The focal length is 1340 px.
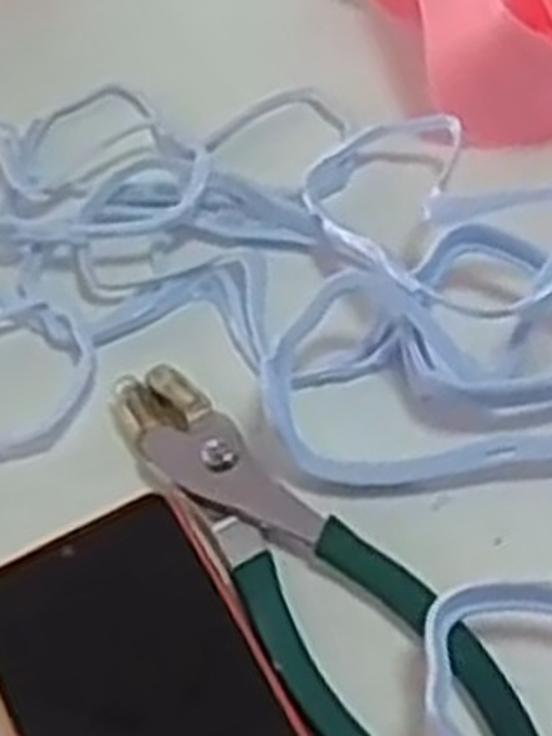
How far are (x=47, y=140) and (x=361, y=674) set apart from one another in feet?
0.964

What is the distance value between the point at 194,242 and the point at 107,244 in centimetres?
3.5

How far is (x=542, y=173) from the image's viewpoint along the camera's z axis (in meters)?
0.553

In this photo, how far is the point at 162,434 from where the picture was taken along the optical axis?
0.480 metres

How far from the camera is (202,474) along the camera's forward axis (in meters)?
0.468

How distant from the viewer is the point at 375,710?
41.1cm

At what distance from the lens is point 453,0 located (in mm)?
542

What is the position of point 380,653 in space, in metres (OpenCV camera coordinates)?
(0.033, 0.091, 0.426)

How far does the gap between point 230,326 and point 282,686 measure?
155 mm

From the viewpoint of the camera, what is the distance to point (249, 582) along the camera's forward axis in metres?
0.442

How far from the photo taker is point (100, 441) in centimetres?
49.5

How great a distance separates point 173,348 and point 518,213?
13.9cm

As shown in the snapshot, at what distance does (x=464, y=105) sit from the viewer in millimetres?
547

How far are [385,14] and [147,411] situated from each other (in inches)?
9.75

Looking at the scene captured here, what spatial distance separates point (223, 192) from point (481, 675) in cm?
23.6

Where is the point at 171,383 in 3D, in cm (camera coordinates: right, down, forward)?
(-3.7, 0.6, 49.3)

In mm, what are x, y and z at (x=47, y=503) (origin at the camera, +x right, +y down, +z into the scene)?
(-80, 48, 485)

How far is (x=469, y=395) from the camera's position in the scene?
0.463 metres
